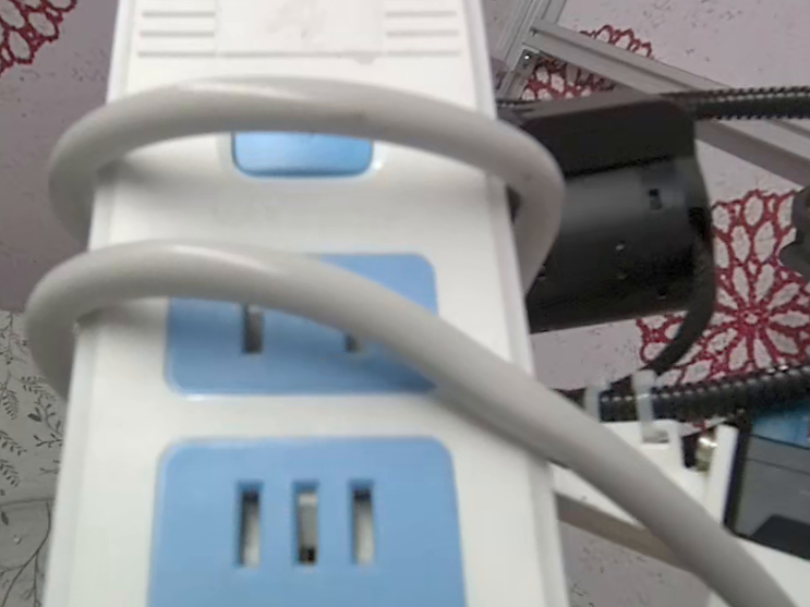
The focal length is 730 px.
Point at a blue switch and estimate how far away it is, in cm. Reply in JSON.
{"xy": [264, 154], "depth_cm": 10.8}
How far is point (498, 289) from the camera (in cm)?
10.0
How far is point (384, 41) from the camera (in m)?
0.113
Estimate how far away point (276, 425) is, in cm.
9.4
